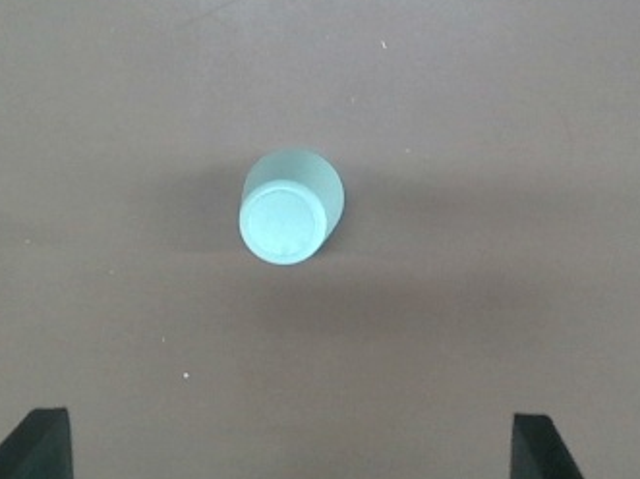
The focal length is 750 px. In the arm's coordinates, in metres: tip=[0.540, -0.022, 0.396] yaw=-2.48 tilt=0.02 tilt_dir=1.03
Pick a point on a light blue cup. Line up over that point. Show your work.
Light blue cup: at (294, 190)
Going straight down, the gripper lands at: (340, 173)
Offset right in the picture ≈ -0.027 m
Offset up in the picture ≈ 0.002 m
Picture right, in the arm's axes = (cos(yaw), sin(yaw)) = (cos(-2.48), sin(-2.48)) = (-0.789, -0.614)
Picture up, in the arm's axes = (-sin(yaw), cos(yaw)) = (0.614, -0.789)
Move = offset right · picture right + offset up · picture up = -0.027 · (-0.789, -0.614) + 0.002 · (0.614, -0.789) = (0.023, 0.015) m
Goal = tip + move = (0.540, -0.022) + (0.023, 0.015) = (0.563, -0.007) m
Length of the move = √(0.023² + 0.015²) = 0.027 m
Already lined up (within 0.02 m)? 0.027 ≥ 0.02, so no
